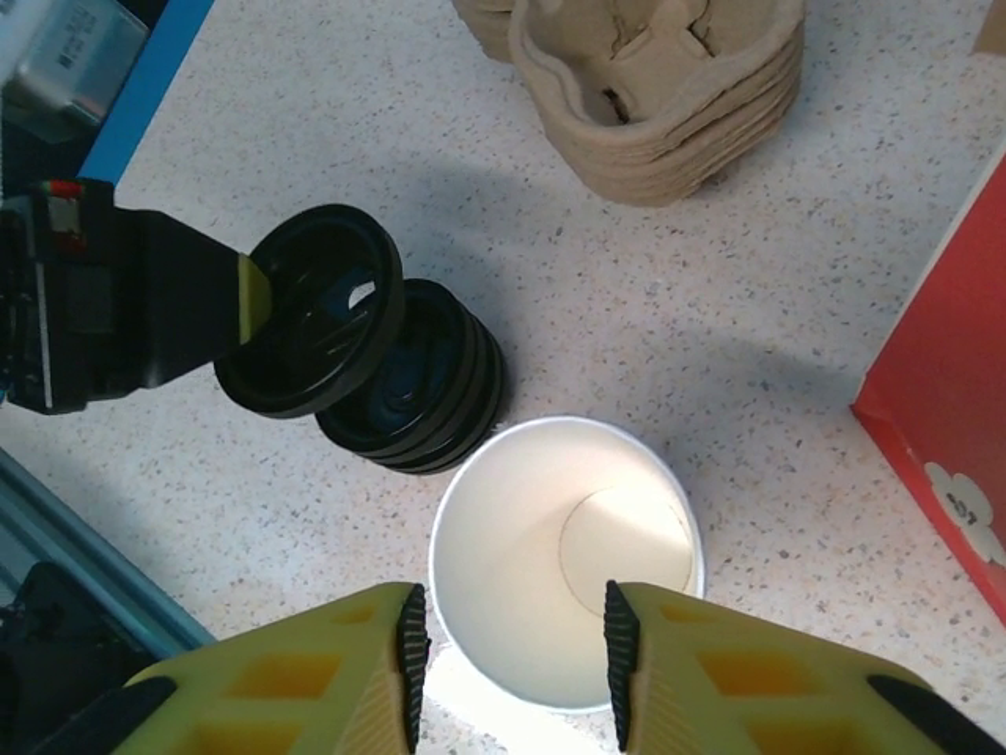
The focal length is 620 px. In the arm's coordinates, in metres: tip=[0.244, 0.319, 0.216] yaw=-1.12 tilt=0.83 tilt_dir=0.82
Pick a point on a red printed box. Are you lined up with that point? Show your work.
Red printed box: pixel (931, 405)
Going straight down, the gripper lands at: (680, 584)
Error right in the image ≈ 0.086 m
Error up in the image ≈ 0.049 m
Image right, in the arm's axes = (cos(yaw), sin(yaw)) = (cos(-1.12), sin(-1.12)) = (0.436, -0.900)
Image up, in the arm's axes = (-sin(yaw), cos(yaw)) = (0.900, 0.436)
Move = error right × image right + error up × image up = 0.086 × (0.436, -0.900) + 0.049 × (0.900, 0.436) = (0.082, -0.056) m
Target = tip + move = (0.244, 0.319) + (0.082, -0.056) = (0.326, 0.263) m
Length of the move = √(0.082² + (-0.056)²) = 0.099 m
Lined up (within 0.02 m)? 0.099 ≥ 0.02, so no
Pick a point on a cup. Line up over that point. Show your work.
Cup: pixel (563, 507)
Going straight down, the gripper lands at: (680, 584)
Error right in the image ≈ -0.048 m
Error up in the image ≈ 0.034 m
Image right, in the arm's axes = (cos(yaw), sin(yaw)) = (cos(-1.12), sin(-1.12)) = (0.436, -0.900)
Image up, in the arm's axes = (-sin(yaw), cos(yaw)) = (0.900, 0.436)
Move = error right × image right + error up × image up = -0.048 × (0.436, -0.900) + 0.034 × (0.900, 0.436) = (0.010, 0.058) m
Target = tip + move = (0.244, 0.319) + (0.010, 0.058) = (0.254, 0.377) m
Length of the move = √(0.010² + 0.058²) = 0.059 m
Lined up to begin with (within 0.02 m)? 0.059 ≥ 0.02, so no
